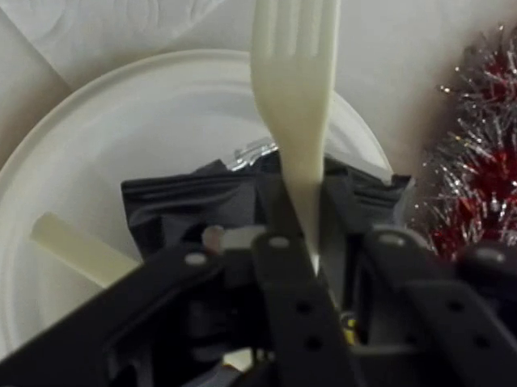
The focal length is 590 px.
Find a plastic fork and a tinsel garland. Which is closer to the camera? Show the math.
Plastic fork: pixel (298, 81), depth ≈ 17.6 cm
Tinsel garland: pixel (515, 129), depth ≈ 31.1 cm
Compare the depths: 17.6 < 31.1
Closer to the camera: plastic fork
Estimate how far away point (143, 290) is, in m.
0.110
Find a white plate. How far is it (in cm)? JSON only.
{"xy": [95, 161], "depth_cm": 28.0}
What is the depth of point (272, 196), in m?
0.156
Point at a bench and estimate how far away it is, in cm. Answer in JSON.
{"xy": [404, 17], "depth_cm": 32.4}
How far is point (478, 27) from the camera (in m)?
0.340
